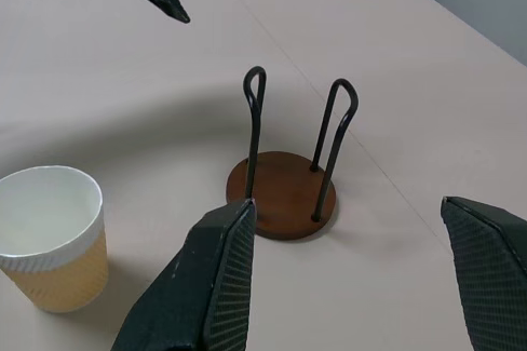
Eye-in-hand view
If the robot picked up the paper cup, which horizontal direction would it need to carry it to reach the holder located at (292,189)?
right
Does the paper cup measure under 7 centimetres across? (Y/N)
N
